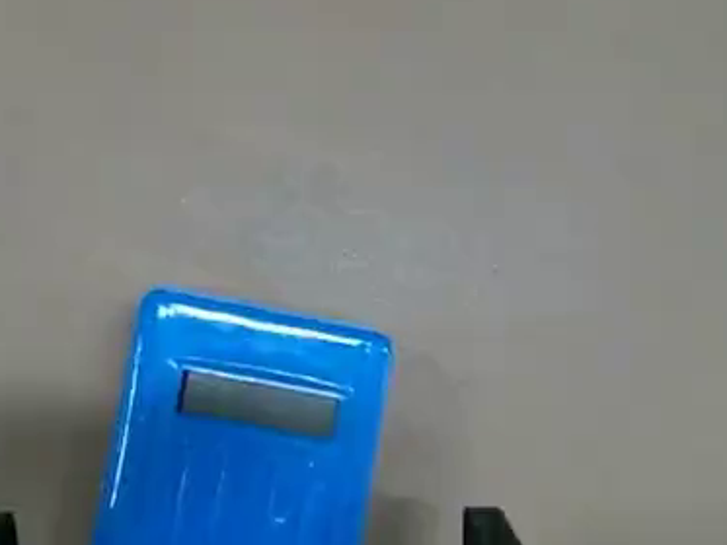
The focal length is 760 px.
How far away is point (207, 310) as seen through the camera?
0.140 meters

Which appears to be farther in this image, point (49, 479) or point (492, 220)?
point (492, 220)

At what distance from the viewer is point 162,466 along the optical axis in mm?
137

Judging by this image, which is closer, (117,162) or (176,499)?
(176,499)

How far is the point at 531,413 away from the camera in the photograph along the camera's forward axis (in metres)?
0.186

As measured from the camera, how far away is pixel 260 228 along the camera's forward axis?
0.586 ft

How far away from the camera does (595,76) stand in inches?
7.78

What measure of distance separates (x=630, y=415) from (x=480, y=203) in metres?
0.063

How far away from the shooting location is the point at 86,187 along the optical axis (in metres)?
0.172

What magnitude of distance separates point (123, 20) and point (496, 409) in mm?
130

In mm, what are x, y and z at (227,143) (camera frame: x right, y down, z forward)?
(-33, -31, 179)

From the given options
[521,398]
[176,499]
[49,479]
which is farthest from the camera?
[521,398]

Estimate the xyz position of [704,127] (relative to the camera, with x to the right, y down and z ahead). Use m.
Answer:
(0.087, -0.037, 0.201)

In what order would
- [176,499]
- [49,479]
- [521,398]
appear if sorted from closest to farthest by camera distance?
[176,499] → [49,479] → [521,398]

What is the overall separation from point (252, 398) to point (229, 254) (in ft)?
0.154

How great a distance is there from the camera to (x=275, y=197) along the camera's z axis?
0.591ft

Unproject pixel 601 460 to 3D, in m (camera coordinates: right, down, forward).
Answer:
(0.056, 0.045, 0.187)

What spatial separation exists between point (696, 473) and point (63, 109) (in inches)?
6.93

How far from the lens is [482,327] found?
0.186 meters

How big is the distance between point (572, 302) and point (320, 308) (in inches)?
2.43

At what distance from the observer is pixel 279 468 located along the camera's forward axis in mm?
141

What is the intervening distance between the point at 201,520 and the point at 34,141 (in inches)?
3.81

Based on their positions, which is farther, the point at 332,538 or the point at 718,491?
the point at 718,491
